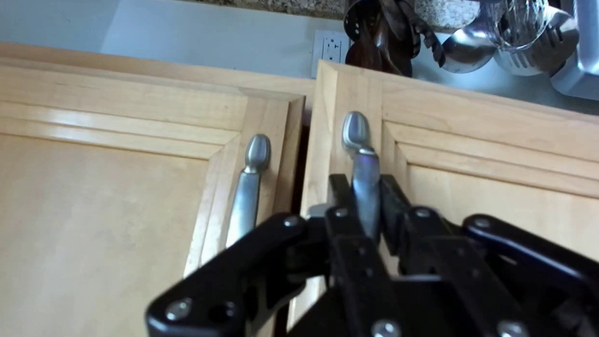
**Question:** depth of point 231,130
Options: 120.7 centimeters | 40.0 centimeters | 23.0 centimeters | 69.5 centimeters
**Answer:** 23.0 centimeters

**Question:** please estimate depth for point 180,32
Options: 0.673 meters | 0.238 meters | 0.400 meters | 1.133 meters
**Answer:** 0.673 meters

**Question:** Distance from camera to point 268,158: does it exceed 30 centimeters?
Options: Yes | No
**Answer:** No

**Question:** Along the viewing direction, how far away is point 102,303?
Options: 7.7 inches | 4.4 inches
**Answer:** 7.7 inches

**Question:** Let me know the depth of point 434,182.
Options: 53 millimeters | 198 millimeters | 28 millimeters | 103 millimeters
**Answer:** 198 millimeters

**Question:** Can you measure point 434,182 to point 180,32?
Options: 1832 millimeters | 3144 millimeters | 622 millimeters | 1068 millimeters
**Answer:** 622 millimeters

